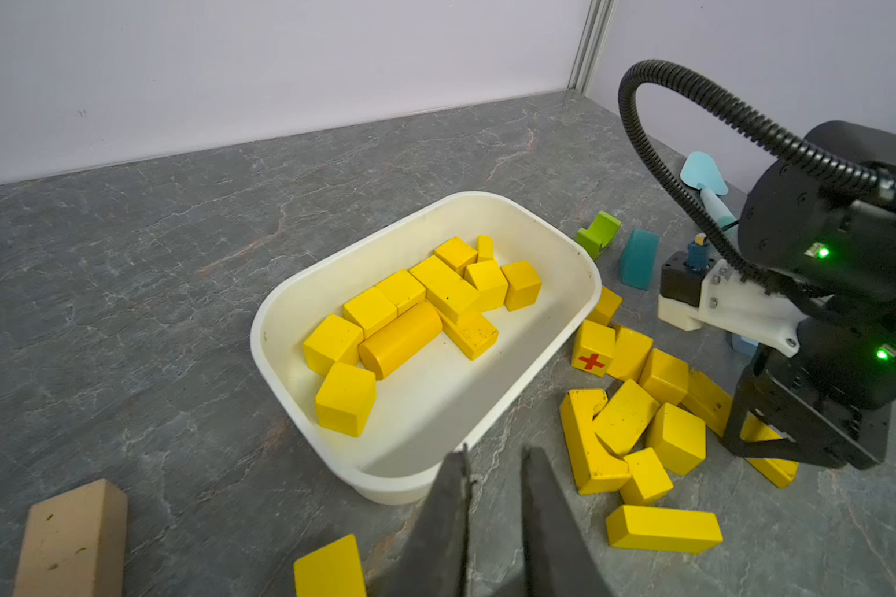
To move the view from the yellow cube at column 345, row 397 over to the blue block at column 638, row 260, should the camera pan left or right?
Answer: right
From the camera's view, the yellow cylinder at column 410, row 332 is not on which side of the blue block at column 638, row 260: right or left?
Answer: right
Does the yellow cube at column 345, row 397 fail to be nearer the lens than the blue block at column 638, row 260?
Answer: no
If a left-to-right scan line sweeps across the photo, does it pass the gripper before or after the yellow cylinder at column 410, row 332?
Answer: after
